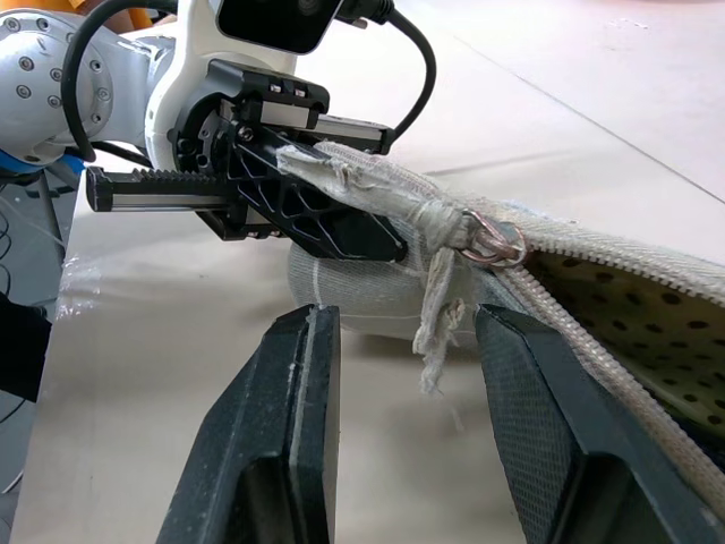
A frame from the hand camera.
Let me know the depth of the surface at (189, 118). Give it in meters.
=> roughly 0.152 meters
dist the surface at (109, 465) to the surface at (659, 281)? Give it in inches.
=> roughly 8.0 inches
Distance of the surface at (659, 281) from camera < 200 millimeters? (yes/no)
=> yes
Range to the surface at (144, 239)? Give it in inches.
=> roughly 11.2 inches
